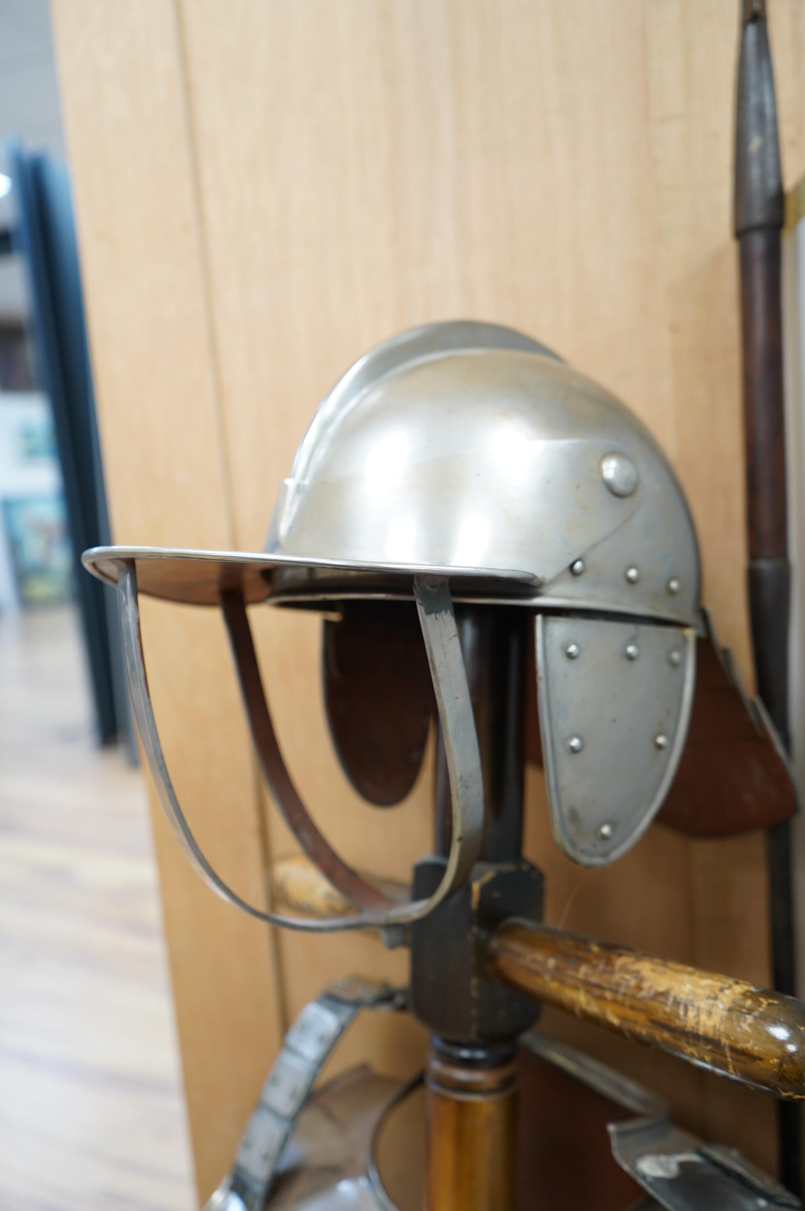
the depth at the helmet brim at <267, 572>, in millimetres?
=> The helmet brim at <267, 572> sits 627mm from the camera.
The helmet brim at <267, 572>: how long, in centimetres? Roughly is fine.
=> The estimated length of the helmet brim at <267, 572> is 23cm.
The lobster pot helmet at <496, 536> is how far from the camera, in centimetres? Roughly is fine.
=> The lobster pot helmet at <496, 536> is at a depth of 54cm.
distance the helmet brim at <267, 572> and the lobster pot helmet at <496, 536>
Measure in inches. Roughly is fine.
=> The lobster pot helmet at <496, 536> lies at a distance from the helmet brim at <267, 572> of about 6in.
